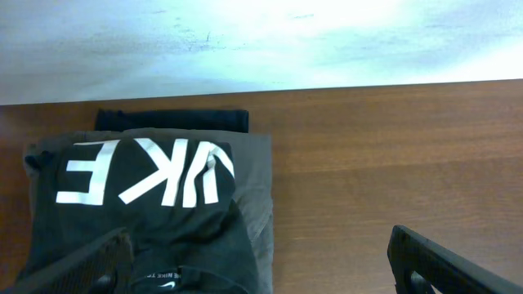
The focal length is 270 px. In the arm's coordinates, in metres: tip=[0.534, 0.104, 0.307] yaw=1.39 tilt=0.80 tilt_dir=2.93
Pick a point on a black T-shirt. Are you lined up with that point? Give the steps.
Black T-shirt: at (145, 184)
Where the gripper would land if lowered straight down: (254, 241)
Gap right in the image ≈ -0.118 m
Gap up in the image ≈ 0.055 m
Image right, in the arm's axes = (cos(yaw), sin(yaw)) = (cos(1.39), sin(1.39)) = (0.180, 0.984)
Image up, in the arm's axes = (-sin(yaw), cos(yaw)) = (-0.984, 0.180)
Move = gap right × image right + gap up × image up = -0.118 × (0.180, 0.984) + 0.055 × (-0.984, 0.180) = (-0.075, -0.106) m
Goal = tip + move = (0.534, 0.104) + (-0.075, -0.106) = (0.459, -0.002) m
Length of the move = √((-0.075)² + (-0.106)²) = 0.130 m
Lined up (within 0.02 m)? 0.130 ≥ 0.02, so no
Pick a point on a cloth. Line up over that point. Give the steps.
Cloth: at (198, 119)
Where the gripper would land if lowered straight down: (254, 241)
Gap right in the image ≈ -0.093 m
Gap up in the image ≈ 0.184 m
Image right, in the arm's axes = (cos(yaw), sin(yaw)) = (cos(1.39), sin(1.39)) = (0.180, 0.984)
Image up, in the arm's axes = (-sin(yaw), cos(yaw)) = (-0.984, 0.180)
Move = gap right × image right + gap up × image up = -0.093 × (0.180, 0.984) + 0.184 × (-0.984, 0.180) = (-0.198, -0.058) m
Goal = tip + move = (0.534, 0.104) + (-0.198, -0.058) = (0.336, 0.046) m
Length of the move = √((-0.198)² + (-0.058)²) = 0.206 m
Lined up before the move (within 0.02 m)? 0.206 ≥ 0.02, so no
